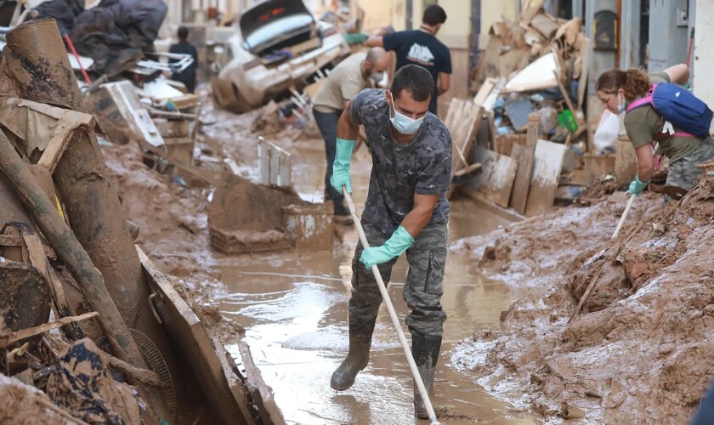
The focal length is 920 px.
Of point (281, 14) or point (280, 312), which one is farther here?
point (281, 14)

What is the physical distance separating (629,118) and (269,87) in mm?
13177

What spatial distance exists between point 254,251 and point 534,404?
425 cm

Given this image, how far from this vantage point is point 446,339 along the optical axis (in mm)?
6328

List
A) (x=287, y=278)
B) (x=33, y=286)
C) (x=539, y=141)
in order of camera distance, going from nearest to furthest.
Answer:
(x=33, y=286) → (x=287, y=278) → (x=539, y=141)

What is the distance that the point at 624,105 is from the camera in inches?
261

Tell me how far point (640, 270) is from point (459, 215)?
502 centimetres

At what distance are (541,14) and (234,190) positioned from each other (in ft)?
21.7

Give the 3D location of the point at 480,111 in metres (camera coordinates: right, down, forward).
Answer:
(1.51, -1.23, 11.29)

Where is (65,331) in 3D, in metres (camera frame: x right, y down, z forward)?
(-1.34, 0.55, 4.25)

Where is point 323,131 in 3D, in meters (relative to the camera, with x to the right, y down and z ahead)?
(-0.35, -0.86, 9.73)

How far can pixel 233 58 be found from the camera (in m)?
21.0

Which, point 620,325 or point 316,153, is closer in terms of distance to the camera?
point 620,325

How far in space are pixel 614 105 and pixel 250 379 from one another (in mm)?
3595

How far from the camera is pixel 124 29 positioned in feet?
44.0

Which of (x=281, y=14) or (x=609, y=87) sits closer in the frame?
(x=609, y=87)

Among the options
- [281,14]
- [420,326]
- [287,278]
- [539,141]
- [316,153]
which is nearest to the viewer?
[420,326]

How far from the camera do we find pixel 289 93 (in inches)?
763

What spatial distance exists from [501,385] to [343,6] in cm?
2975

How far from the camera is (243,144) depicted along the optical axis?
16.7m

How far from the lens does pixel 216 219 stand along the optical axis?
8883 mm

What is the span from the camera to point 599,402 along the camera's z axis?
4812mm

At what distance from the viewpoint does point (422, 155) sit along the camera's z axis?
191 inches
